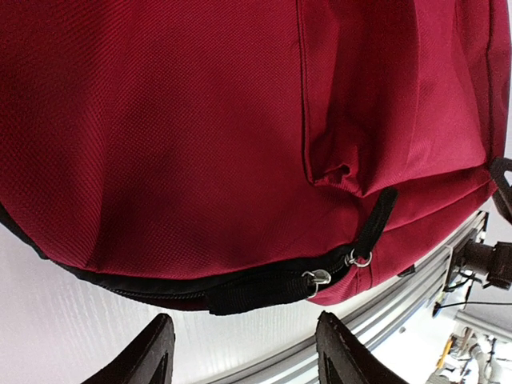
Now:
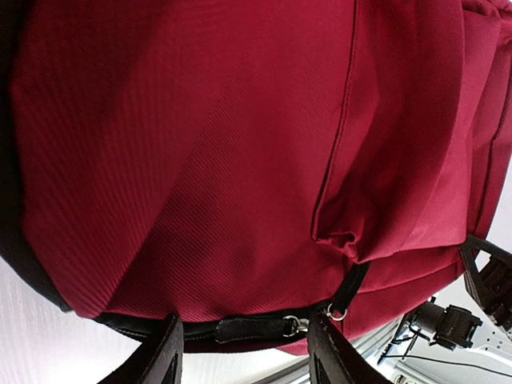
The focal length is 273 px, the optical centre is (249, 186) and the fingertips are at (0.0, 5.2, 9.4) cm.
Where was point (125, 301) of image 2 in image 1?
[110, 260]
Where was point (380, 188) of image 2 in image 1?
[365, 112]
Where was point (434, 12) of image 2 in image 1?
out of view
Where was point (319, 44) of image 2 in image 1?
out of view
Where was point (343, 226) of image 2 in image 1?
[335, 159]
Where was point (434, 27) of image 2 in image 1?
out of view
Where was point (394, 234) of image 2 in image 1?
[392, 157]
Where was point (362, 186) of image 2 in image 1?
[346, 114]
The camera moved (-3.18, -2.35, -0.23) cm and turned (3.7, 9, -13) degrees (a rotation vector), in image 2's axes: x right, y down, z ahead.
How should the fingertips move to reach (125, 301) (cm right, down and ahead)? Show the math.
Match in image 1: (110, 260)
Lens distortion: large, but it has little effect on this depth
Corrected for the turn = (110, 260) rotated by (-3.7, -9, 13) degrees = (30, 245)
Parallax in x = 30 − 125 = -95 px
Pixels from centre = 30 − 249 = -219 px
Depth = (focal length × move right − pixels from centre × move ahead) ÷ parallax = (273 × (-3.18) − (-219) × (-0.23)) ÷ (-95) = (-868.14 − 50.37) ÷ (-95) = -918.51 ÷ (-95) = 9.7 cm
Right of the camera ≈ -5.0 cm
Down from the camera ≈ 4.7 cm
Offset = (right, down, depth) − fingertips = (-5.0, 4.7, 9.7) − (0.0, 5.2, 9.4) = (-5.0, -0.5, 0.3) cm
Between the fingers? no
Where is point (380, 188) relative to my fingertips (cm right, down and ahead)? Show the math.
Match in image 1: (365, 112)
Lens distortion: large, but it has little effect on this depth
Corrected for the turn = (365, 112) rotated by (-3.7, -9, 13) degrees = (327, 155)
Parallax in x = 327 − 380 = -53 px
Pixels from centre = 327 − 249 = 78 px
Depth = (focal length × move right − pixels from centre × move ahead) ÷ parallax = (273 × (-3.18) − 78 × (-0.23)) ÷ (-53) = (-868.14 − (-17.94)) ÷ (-53) = -850.2 ÷ (-53) = 16.0 cm
Right of the camera ≈ 8.4 cm
Down from the camera ≈ 0.1 cm
Offset = (right, down, depth) − fingertips = (8.4, 0.1, 16.0) − (0.0, 5.2, 9.4) = (8.4, -5.1, 6.6) cm
Between the fingers? no
